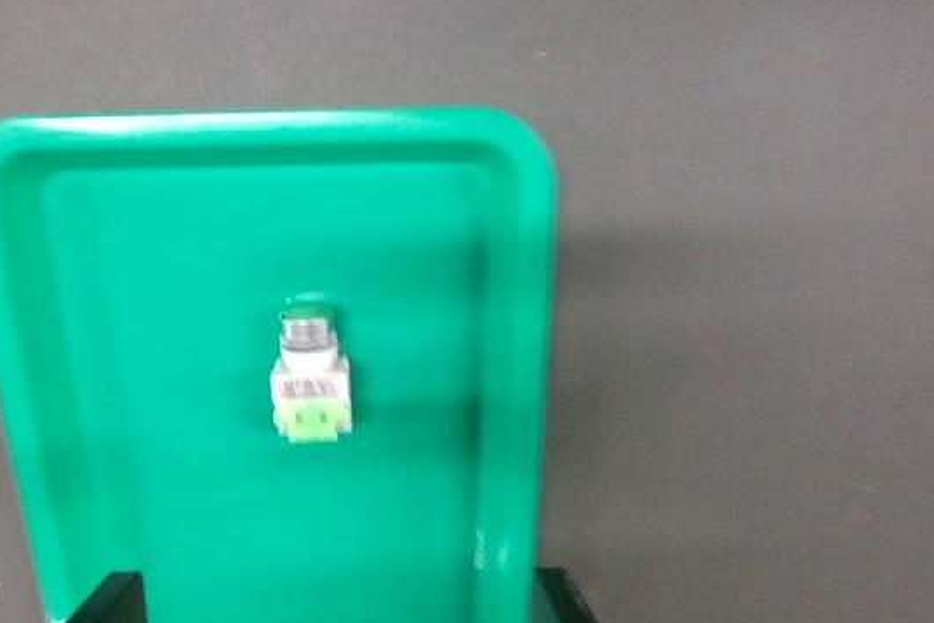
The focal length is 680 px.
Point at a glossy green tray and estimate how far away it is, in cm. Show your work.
Pixel: (6, 387)
Edge pixels: (3, 420), (546, 408)
Apparent span = √((546 - 3)² + (420 - 408)²) = 543 px
Real span ≈ 26.6 cm
Distance = focal length · real span / apparent span = 680 · 26.6 / 543 = 33.3 cm
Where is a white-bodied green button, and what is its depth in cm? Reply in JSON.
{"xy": [308, 381], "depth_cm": 32.4}
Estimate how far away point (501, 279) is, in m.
0.324
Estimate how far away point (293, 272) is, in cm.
33.4
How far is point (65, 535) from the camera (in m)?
0.356
